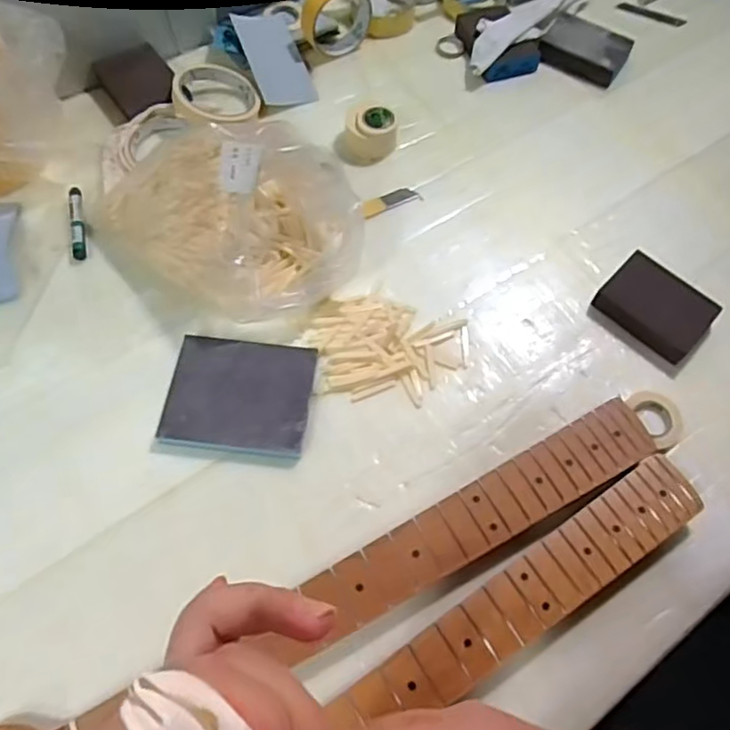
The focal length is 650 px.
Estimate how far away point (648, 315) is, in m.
0.605
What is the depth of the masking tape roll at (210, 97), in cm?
71.2
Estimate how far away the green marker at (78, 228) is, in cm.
63.7
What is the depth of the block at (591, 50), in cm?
79.9
